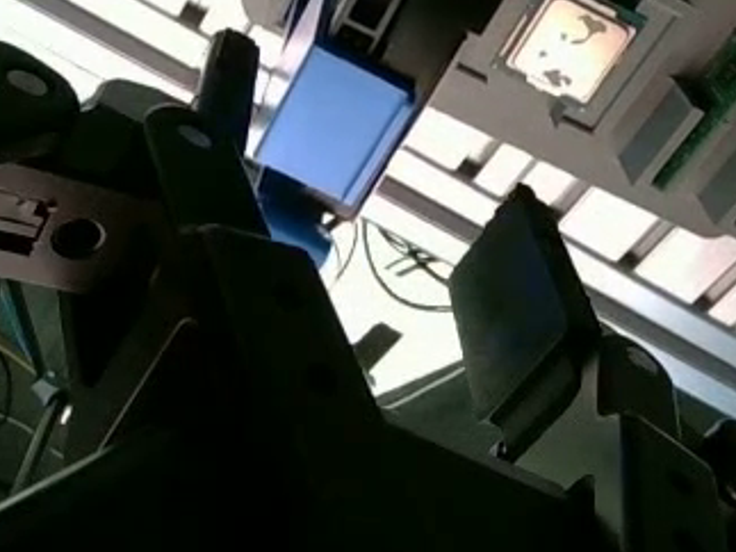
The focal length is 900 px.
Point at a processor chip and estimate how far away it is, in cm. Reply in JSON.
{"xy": [577, 35], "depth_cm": 29.9}
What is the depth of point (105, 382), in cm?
10.5
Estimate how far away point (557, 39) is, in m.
0.299
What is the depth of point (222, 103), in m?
0.133
